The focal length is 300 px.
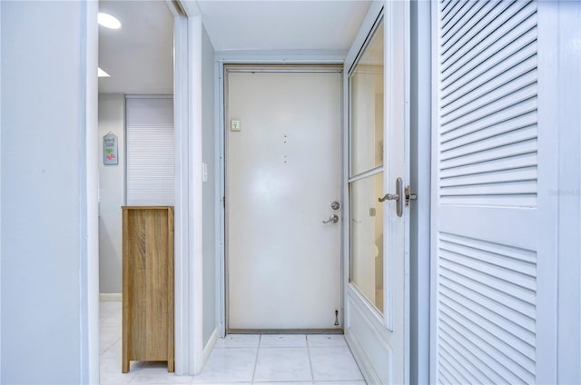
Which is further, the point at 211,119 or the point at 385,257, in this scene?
the point at 211,119

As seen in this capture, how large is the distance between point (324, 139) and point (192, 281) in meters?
1.45

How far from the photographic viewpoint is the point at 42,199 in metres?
0.71

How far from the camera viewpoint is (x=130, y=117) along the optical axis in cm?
323

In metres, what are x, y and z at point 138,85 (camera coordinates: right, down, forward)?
(-1.55, -1.08, 3.01)

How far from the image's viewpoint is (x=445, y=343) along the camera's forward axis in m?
0.99

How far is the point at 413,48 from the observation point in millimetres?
1199

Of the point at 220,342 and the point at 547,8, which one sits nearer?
the point at 547,8

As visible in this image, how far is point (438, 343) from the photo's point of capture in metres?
1.03

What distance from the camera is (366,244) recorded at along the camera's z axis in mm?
1834

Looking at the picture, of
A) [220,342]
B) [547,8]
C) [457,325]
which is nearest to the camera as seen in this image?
[547,8]

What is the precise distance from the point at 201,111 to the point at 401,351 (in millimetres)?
1710

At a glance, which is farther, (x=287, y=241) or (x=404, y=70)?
(x=287, y=241)

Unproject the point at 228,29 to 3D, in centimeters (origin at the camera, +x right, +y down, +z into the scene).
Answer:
(-43, -113, 205)

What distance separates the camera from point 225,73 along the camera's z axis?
7.84 feet

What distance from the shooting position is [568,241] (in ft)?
1.95

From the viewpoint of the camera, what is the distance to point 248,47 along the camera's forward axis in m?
2.31

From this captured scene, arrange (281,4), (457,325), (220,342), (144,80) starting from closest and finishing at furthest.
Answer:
(457,325) → (281,4) → (220,342) → (144,80)

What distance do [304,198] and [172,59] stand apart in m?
1.64

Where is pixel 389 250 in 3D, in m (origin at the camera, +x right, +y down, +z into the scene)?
(0.43, 0.25, 1.28)

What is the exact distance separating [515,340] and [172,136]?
3.30 metres

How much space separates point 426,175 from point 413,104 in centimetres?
30

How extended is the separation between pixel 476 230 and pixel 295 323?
1884 millimetres
